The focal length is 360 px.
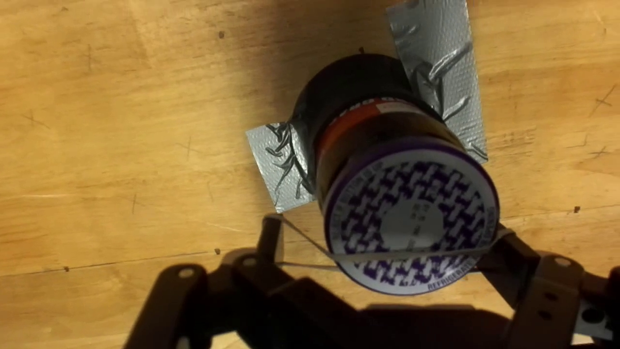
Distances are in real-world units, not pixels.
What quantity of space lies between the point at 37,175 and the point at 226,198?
145 millimetres

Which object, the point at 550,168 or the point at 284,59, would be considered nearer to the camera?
the point at 284,59

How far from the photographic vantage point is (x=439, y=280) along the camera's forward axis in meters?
0.144

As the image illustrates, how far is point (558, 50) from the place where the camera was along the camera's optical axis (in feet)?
0.761

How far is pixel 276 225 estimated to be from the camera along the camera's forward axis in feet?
0.466

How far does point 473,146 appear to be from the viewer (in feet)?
0.849

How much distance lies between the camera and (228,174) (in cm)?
27.2

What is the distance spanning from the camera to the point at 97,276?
0.311m

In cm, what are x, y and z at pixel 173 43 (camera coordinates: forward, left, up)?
(23.4, 8.9, 8.5)

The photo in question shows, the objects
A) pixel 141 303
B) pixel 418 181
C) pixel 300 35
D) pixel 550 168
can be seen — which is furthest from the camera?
pixel 141 303

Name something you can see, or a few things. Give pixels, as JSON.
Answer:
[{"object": "thin pale rubber band", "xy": [399, 255]}]

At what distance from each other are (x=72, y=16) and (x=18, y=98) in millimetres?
74

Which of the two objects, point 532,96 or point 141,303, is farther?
point 141,303

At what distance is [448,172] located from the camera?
0.404ft

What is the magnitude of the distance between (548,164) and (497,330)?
0.226 m

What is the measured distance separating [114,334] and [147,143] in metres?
0.198

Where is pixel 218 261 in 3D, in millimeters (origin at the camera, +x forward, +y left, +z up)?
(304, 78, -75)

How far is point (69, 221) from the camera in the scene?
290mm
